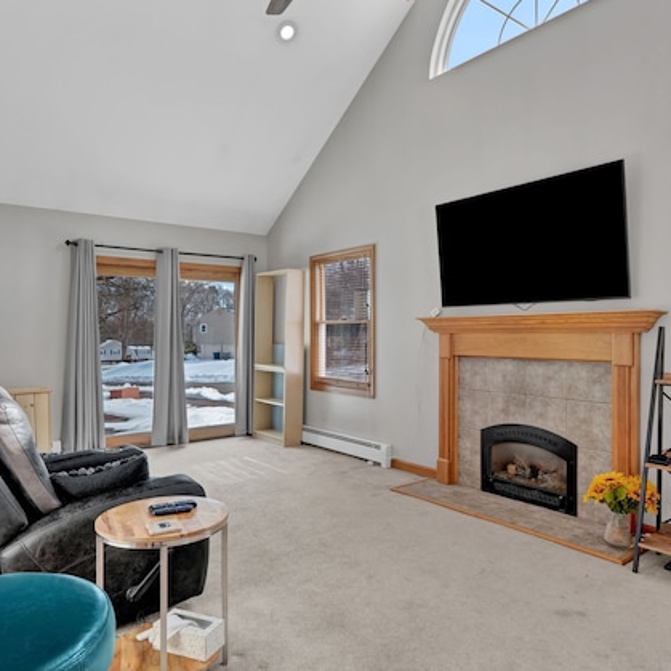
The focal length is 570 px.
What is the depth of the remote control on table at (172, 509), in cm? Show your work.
Opposite edges: (148, 510), (197, 504)
True span ≈ 19.4 cm
Span in the image = √((197 - 148)² + (510 - 504)²) = 49 px
Distance from the camera = focal length × true span / span in the image = 570 × 19.4 / 49 = 225.7 cm
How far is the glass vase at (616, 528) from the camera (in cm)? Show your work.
Opposite edges: (617, 513), (617, 548)
True span ≈ 20.6 cm
Span in the image = 548 - 513 = 35 px
Distance from the camera = focal length × true span / span in the image = 570 × 20.6 / 35 = 335.5 cm
